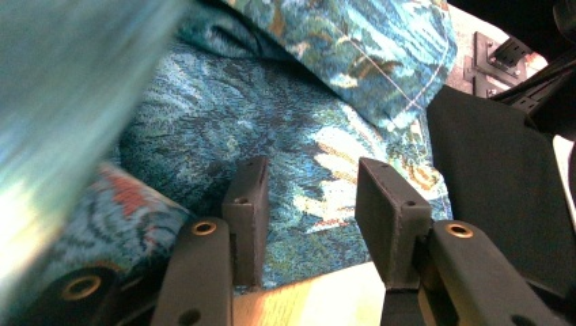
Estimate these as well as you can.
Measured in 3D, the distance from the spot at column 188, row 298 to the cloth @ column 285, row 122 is 77 millimeters.
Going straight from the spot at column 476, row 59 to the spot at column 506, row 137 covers 1345 millimeters.
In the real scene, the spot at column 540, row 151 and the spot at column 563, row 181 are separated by 32 millimeters, point to point.
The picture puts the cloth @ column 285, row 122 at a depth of 114 millimeters.
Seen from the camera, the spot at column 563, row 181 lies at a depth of 267 millimeters.
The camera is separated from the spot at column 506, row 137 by 272 millimeters.
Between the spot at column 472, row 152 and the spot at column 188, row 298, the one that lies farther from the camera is the spot at column 472, row 152.
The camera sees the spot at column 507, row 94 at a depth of 1110 millimeters.
